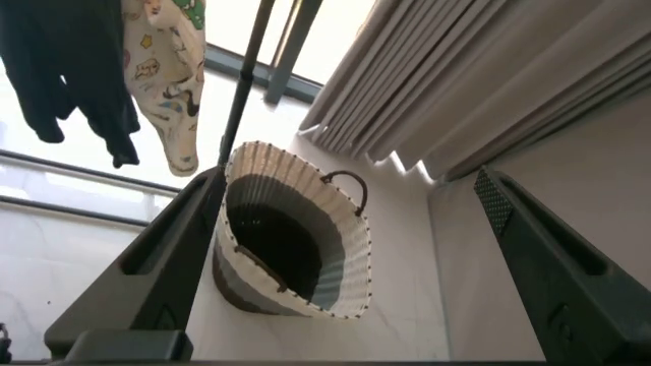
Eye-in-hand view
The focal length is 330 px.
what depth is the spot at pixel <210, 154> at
1300 millimetres.

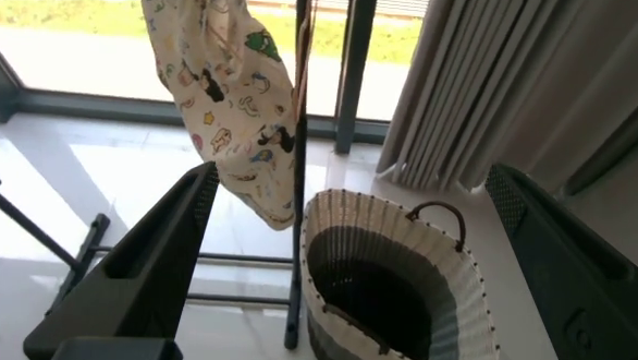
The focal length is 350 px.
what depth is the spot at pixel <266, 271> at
1253 millimetres.

